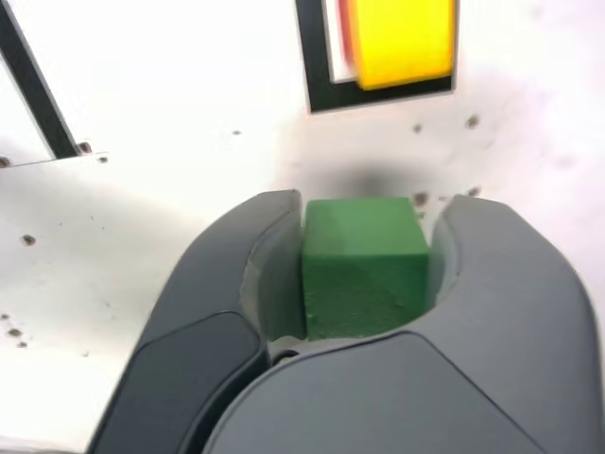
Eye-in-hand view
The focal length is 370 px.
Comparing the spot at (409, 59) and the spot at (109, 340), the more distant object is the spot at (109, 340).
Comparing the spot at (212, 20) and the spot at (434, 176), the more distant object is the spot at (434, 176).
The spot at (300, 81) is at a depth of twenty-four centimetres.
